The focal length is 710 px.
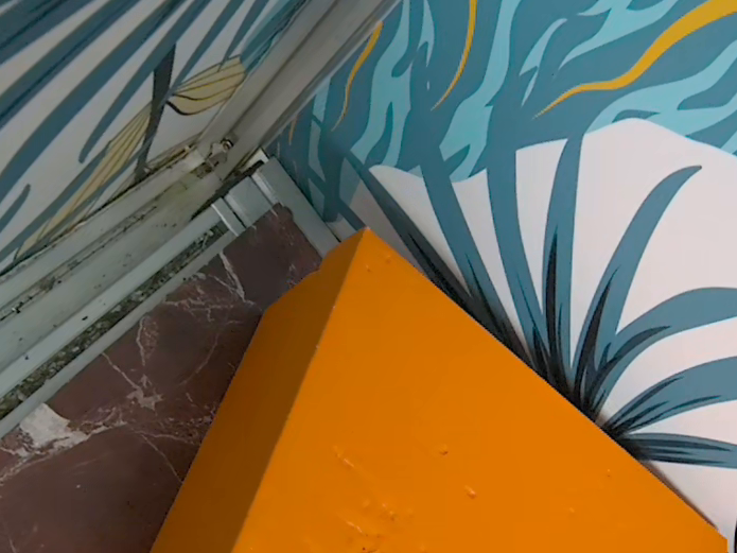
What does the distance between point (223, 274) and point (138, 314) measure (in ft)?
0.193

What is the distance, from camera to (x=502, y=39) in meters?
0.405

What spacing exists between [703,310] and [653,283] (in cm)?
3.2

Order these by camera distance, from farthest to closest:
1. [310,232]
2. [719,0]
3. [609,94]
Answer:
[310,232] > [609,94] > [719,0]

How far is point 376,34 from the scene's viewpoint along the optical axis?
1.460 ft

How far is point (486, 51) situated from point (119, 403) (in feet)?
0.893

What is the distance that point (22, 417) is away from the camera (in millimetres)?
361

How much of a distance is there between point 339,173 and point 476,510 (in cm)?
25.0

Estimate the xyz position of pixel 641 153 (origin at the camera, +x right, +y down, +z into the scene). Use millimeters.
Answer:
(147, -60, 394)

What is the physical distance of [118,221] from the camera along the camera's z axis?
47.9 centimetres

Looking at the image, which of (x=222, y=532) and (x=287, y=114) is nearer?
(x=222, y=532)

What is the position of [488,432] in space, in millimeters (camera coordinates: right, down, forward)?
(65, 80, 378)

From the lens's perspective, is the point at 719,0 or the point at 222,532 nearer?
the point at 222,532

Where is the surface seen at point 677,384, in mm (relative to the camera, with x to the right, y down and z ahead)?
(199, 67, 452)

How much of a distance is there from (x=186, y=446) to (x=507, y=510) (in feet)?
0.601

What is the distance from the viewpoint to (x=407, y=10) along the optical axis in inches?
16.85

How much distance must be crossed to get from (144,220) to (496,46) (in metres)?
0.249

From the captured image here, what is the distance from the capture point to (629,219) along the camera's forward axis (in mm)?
415

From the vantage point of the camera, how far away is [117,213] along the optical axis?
0.481 m

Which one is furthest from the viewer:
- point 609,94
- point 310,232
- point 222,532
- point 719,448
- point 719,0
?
point 310,232

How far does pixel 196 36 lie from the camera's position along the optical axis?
33.3 cm

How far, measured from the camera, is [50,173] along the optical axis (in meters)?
0.334
